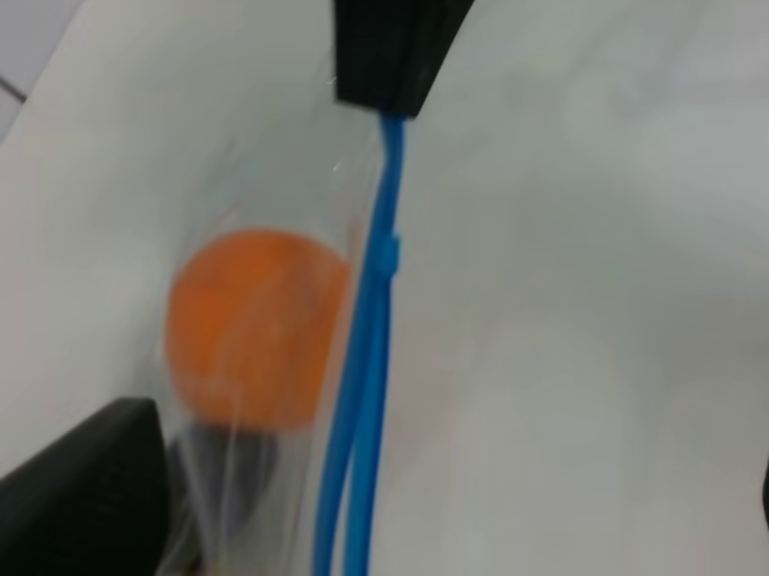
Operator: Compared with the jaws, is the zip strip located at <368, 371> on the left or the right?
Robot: left
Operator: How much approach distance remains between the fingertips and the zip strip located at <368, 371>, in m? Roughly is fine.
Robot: 0.23 meters
